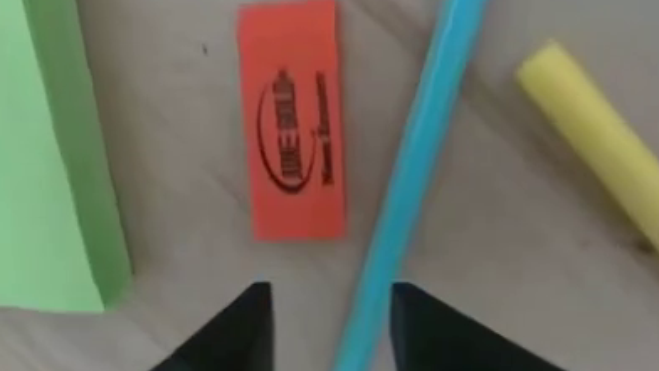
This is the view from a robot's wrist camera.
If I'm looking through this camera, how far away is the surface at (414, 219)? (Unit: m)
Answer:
0.118m
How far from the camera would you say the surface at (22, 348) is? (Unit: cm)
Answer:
14.2cm
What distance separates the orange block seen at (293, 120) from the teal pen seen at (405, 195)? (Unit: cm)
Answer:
2.8cm
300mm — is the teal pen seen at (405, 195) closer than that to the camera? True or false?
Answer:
true
